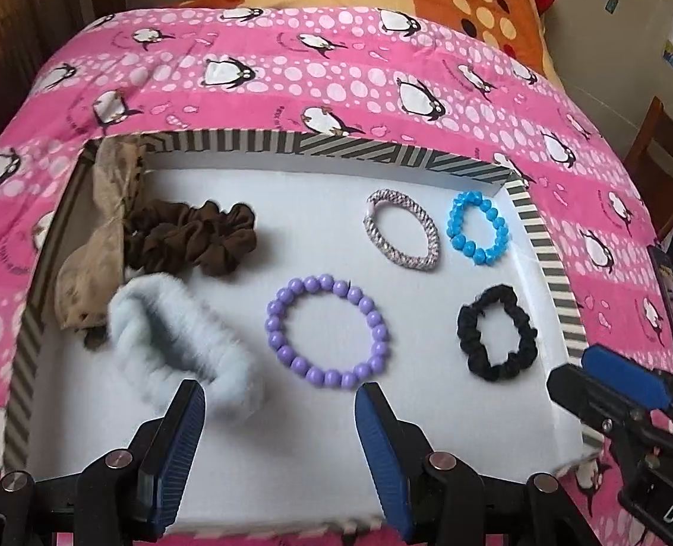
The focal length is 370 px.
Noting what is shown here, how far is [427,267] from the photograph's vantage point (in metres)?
0.24

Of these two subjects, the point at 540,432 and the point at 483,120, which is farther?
the point at 483,120

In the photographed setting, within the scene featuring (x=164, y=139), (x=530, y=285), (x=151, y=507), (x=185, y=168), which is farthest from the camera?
(x=530, y=285)

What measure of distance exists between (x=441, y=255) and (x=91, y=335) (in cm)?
22.8

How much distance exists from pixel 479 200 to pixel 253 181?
0.18 m

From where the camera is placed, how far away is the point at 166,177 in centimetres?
23.3

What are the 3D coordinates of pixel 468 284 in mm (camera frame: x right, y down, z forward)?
(93, 7, 247)

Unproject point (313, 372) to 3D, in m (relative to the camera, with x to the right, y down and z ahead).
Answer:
(-0.011, 0.051, 0.184)

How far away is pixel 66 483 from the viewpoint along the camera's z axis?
57mm

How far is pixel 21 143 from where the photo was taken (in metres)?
0.21

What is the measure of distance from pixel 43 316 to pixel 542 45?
73.9 centimetres

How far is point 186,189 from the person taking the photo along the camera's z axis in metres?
0.23

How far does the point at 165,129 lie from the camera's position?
0.869 ft

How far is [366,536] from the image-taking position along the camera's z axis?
153 millimetres

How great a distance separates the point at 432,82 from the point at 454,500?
0.40 metres

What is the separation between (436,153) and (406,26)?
24.8 cm

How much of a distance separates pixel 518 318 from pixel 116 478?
0.24m

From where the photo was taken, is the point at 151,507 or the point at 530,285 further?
the point at 530,285

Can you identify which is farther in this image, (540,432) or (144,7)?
(144,7)

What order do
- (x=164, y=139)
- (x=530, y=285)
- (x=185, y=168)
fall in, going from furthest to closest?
(x=530, y=285) → (x=185, y=168) → (x=164, y=139)

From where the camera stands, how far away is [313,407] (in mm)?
181

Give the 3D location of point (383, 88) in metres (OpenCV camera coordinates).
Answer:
(0.054, -0.188, 0.341)

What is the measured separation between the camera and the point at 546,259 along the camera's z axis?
0.808 feet
